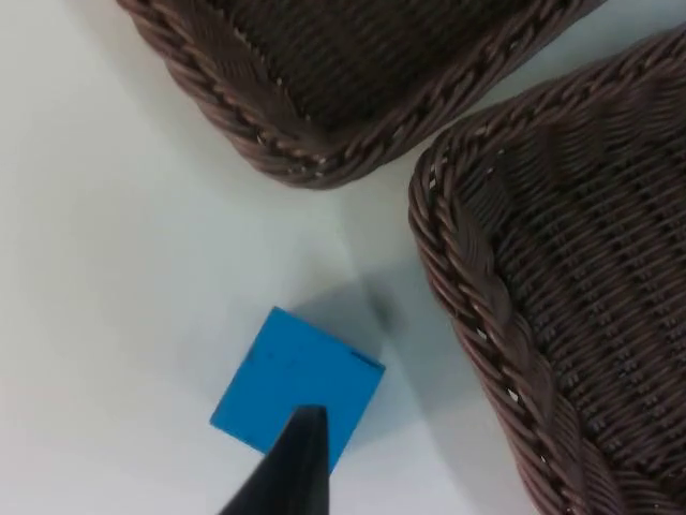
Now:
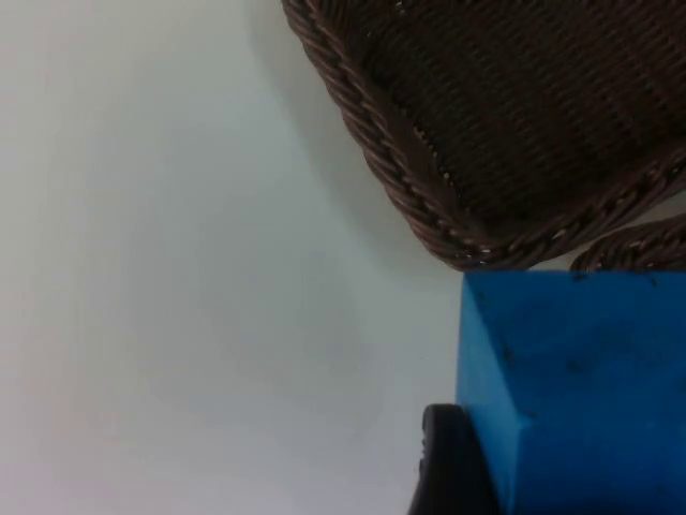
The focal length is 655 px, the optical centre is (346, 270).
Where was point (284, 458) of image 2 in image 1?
[147, 420]
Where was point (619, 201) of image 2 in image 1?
[456, 85]
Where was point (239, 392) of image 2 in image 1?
[84, 358]
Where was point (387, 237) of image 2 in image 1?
[227, 160]
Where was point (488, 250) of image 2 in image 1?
[323, 160]
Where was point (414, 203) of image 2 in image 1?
[232, 116]
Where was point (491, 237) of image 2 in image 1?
[325, 145]
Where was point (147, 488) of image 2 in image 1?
out of view
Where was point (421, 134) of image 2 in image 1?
[244, 35]
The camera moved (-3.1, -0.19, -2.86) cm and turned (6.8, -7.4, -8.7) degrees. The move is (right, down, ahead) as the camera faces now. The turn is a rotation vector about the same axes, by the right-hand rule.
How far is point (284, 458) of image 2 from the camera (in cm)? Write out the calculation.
Match in image 1: (147, 420)
Lens distortion: small
Corrected for the turn = (147, 420) rotated by (-6.8, 7.4, 8.7) degrees = (205, 472)
Parallax in x = 205 - 284 = -79 px
Pixels from centre = 205 - 346 = -141 px
Depth = (focal length × move right - pixels from centre × move ahead) / parallax = (655 × (-3.1) - (-141) × (-2.86)) / (-79) = (-2030.5 - 403.26) / (-79) = -2433.76 / (-79) = 30.8 cm
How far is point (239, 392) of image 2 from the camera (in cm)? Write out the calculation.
Match in image 1: (84, 358)
Lens distortion: small
Corrected for the turn = (84, 358) rotated by (-6.8, 7.4, 8.7) degrees = (158, 399)
Parallax in x = 158 - 239 = -81 px
Pixels from centre = 158 - 346 = -188 px
Depth = (focal length × move right - pixels from centre × move ahead) / parallax = (655 × (-3.1) - (-188) × (-2.86)) / (-81) = (-2030.5 - 537.68) / (-81) = -2568.18 / (-81) = 31.7 cm
